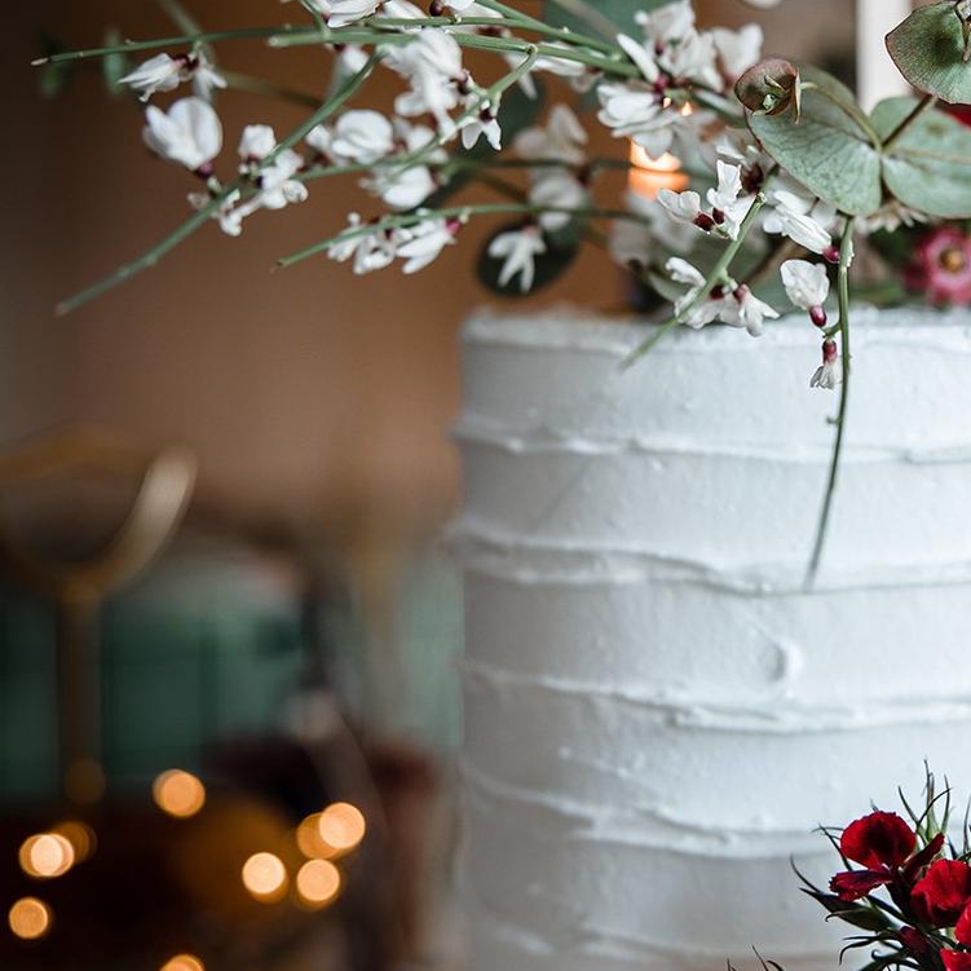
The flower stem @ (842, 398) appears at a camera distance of 0.630 meters.
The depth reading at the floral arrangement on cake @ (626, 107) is 0.641 meters.
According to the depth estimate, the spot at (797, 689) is 0.672 meters from the camera.
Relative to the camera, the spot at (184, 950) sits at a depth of 1.052 meters.
